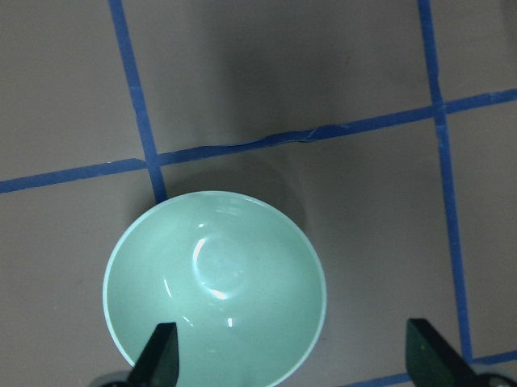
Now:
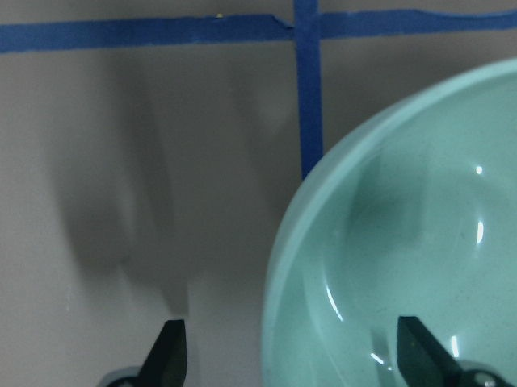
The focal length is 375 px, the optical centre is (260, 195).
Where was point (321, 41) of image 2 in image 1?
[161, 167]
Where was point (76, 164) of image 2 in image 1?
[50, 236]
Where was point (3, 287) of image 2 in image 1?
[22, 297]
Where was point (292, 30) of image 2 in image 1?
[146, 164]
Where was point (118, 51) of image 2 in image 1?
[65, 183]
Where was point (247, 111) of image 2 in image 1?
[129, 203]
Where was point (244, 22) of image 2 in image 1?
[121, 163]
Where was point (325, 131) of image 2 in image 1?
hidden
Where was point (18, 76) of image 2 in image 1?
[22, 199]
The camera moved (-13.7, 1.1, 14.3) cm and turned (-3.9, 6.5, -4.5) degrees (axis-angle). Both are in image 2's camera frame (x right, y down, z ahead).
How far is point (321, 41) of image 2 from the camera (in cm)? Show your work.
In image 1: (161, 167)
Lens distortion: small
Corrected for the turn = (161, 167) rotated by (3.9, -6.5, 4.5) degrees = (117, 130)
Parallax in x = 117 - 321 = -204 px
Pixels from centre = 117 - 260 = -143 px
Depth = (focal length × move right - pixels from centre × move ahead) / parallax = (375 × (-13.7) - (-143) × 14.3) / (-204) = (-5137.5 - (-2044.9)) / (-204) = -3092.6 / (-204) = 15.2 cm
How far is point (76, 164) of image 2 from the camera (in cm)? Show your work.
In image 1: (50, 236)
Lens distortion: small
Corrected for the turn = (50, 236) rotated by (3.9, -6.5, 4.5) degrees = (-11, 193)
Parallax in x = -11 - 76 = -87 px
Pixels from centre = -11 - 260 = -271 px
Depth = (focal length × move right - pixels from centre × move ahead) / parallax = (375 × (-13.7) - (-271) × 14.3) / (-87) = (-5137.5 - (-3875.3)) / (-87) = -1262.2 / (-87) = 14.5 cm
